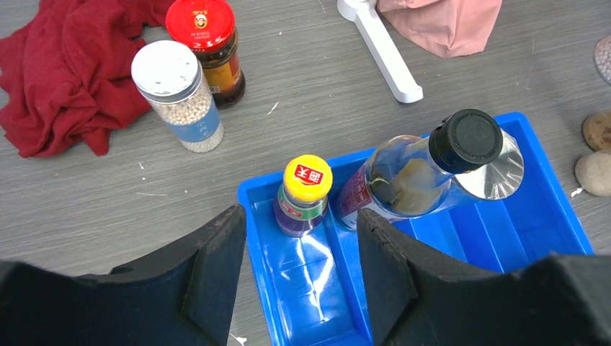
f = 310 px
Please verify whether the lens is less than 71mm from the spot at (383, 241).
No
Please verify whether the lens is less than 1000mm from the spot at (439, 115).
Yes
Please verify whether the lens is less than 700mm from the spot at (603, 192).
Yes
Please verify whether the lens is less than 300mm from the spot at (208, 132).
No
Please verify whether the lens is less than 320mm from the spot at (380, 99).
No
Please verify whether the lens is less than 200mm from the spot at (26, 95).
No
